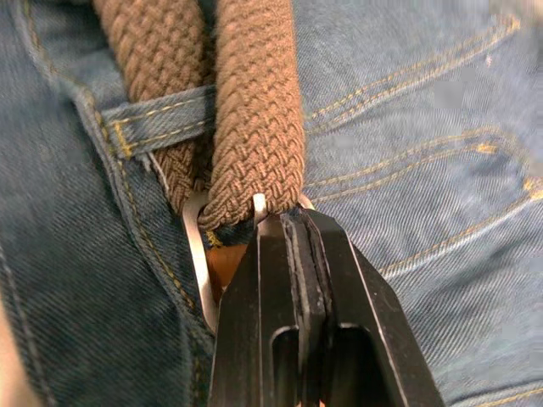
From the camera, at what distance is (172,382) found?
0.288 feet

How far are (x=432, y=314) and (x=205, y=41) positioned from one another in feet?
0.38

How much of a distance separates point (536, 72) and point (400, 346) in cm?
21.1

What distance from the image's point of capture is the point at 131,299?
9.2 cm

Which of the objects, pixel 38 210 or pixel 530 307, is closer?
pixel 38 210

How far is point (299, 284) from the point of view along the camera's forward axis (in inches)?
2.54

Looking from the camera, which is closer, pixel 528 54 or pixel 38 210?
pixel 38 210

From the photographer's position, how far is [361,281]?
0.07 m

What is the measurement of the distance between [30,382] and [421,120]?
16.2 cm

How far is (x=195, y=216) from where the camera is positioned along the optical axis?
0.09 meters

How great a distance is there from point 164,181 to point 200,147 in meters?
0.01

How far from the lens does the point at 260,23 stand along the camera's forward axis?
0.312 feet

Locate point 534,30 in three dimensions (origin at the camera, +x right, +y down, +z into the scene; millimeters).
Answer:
(161, -105, 199)

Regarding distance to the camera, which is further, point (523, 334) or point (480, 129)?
point (480, 129)

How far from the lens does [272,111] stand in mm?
91

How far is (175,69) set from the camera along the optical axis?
0.10m

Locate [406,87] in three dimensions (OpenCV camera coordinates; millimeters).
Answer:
(61, -51, 147)
